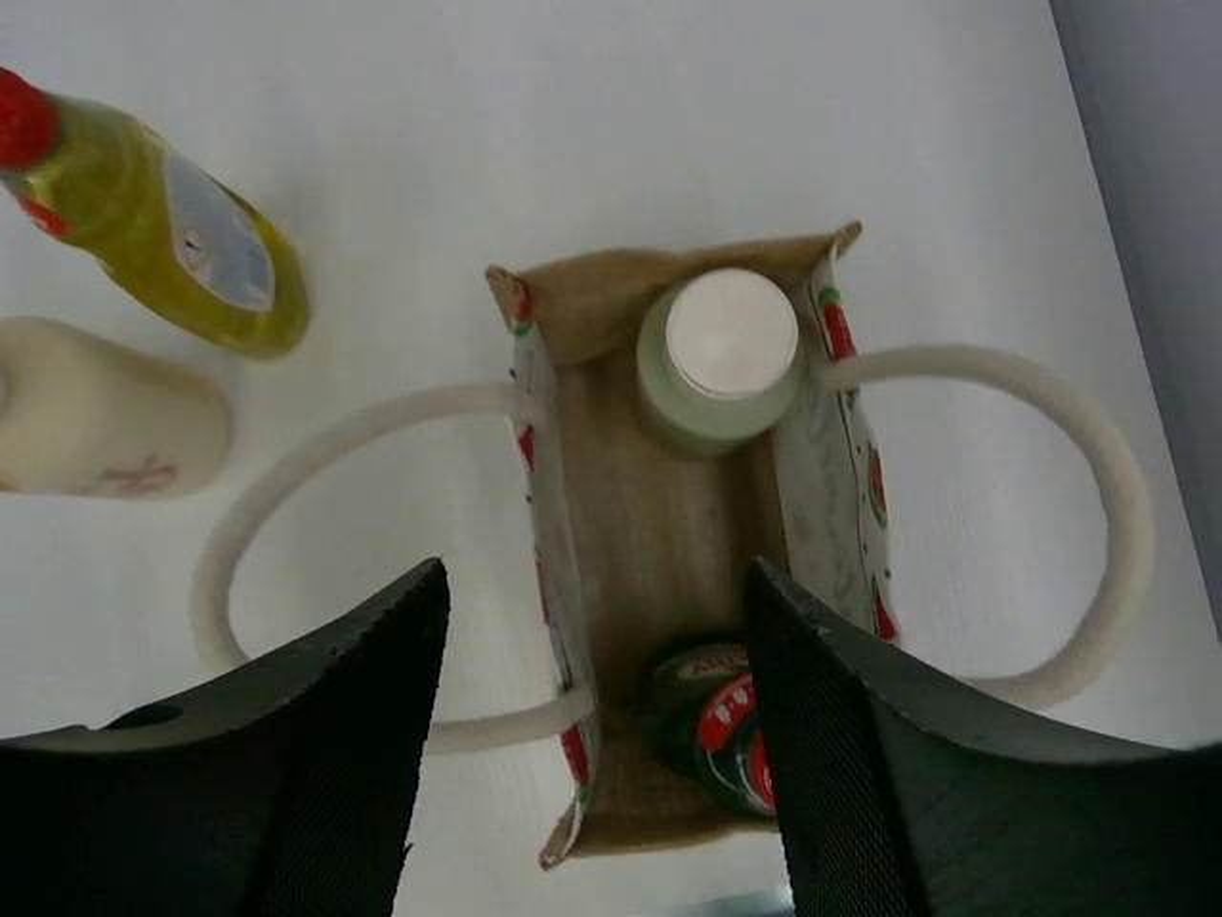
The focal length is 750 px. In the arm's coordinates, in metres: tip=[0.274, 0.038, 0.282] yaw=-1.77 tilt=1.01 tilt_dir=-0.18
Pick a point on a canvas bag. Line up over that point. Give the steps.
Canvas bag: pixel (669, 260)
Going straight down, the gripper lands at: (611, 567)
Offset right in the image ≈ 0.023 m
Offset up in the image ≈ 0.111 m
Image right, in the arm's axes = (cos(yaw), sin(yaw)) = (cos(-1.77), sin(-1.77)) = (-0.198, -0.980)
Image up, in the arm's axes = (-sin(yaw), cos(yaw)) = (0.980, -0.198)
Move = offset right * image right + offset up * image up = 0.023 * (-0.198, -0.980) + 0.111 * (0.980, -0.198) = (0.104, -0.045) m
Target = tip + move = (0.274, 0.038) + (0.104, -0.045) = (0.378, -0.007) m
Distance to move = sqrt(0.104^2 + (-0.045)^2) = 0.113 m
Lined up already (within 0.02 m)? 0.113 >= 0.02, so no
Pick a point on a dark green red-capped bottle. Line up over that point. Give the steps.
Dark green red-capped bottle: pixel (711, 721)
Going straight down, the gripper lands at: (611, 567)
Offset right in the image ≈ 0.036 m
Offset up in the image ≈ -0.052 m
Image right, in the arm's axes = (cos(yaw), sin(yaw)) = (cos(-1.77), sin(-1.77)) = (-0.198, -0.980)
Image up, in the arm's axes = (-sin(yaw), cos(yaw)) = (0.980, -0.198)
Move = offset right * image right + offset up * image up = 0.036 * (-0.198, -0.980) + (-0.052) * (0.980, -0.198) = (-0.058, -0.025) m
Target = tip + move = (0.274, 0.038) + (-0.058, -0.025) = (0.216, 0.013) m
Distance to move = sqrt((-0.058)^2 + (-0.025)^2) = 0.063 m
Lined up already (within 0.02 m)? 0.063 >= 0.02, so no
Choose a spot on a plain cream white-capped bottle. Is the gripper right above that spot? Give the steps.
Plain cream white-capped bottle: pixel (724, 344)
Going straight down, the gripper lands at: (611, 567)
Offset right in the image ≈ 0.042 m
Offset up in the image ≈ 0.079 m
Image right, in the arm's axes = (cos(yaw), sin(yaw)) = (cos(-1.77), sin(-1.77)) = (-0.198, -0.980)
Image up, in the arm's axes = (-sin(yaw), cos(yaw)) = (0.980, -0.198)
Move = offset right * image right + offset up * image up = 0.042 * (-0.198, -0.980) + 0.079 * (0.980, -0.198) = (0.069, -0.057) m
Target = tip + move = (0.274, 0.038) + (0.069, -0.057) = (0.343, -0.019) m
Distance to move = sqrt(0.069^2 + (-0.057)^2) = 0.089 m
Lined up (within 0.02 m)? 0.089 >= 0.02, so no
